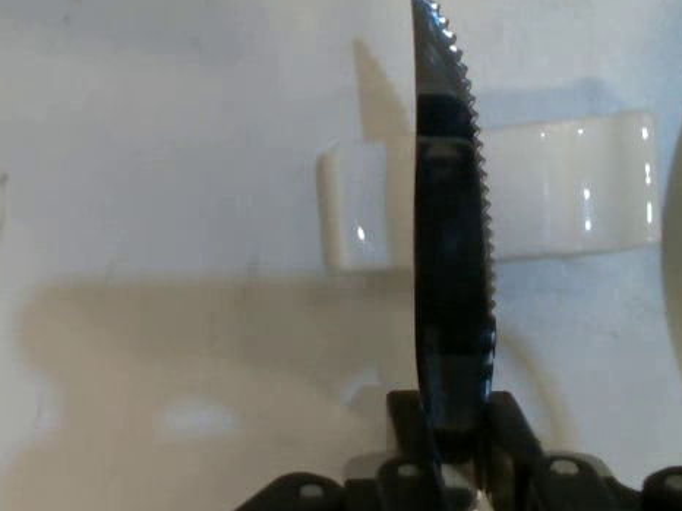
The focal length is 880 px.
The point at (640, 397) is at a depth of 22.5 cm.
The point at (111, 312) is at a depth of 23.1 cm.
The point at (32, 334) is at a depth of 23.2 cm.
